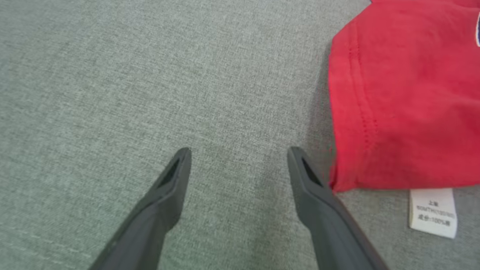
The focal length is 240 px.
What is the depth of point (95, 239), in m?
0.100
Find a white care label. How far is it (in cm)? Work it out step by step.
Pixel: (433, 212)
Edges: (433, 189), (433, 234)
Span in the image = 234 - 189 = 45 px
True span ~ 2.3 cm
Distance = focal length * true span / span in the image = 240 * 2.3 / 45 = 12.3 cm
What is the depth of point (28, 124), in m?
0.115
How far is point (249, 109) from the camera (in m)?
0.132
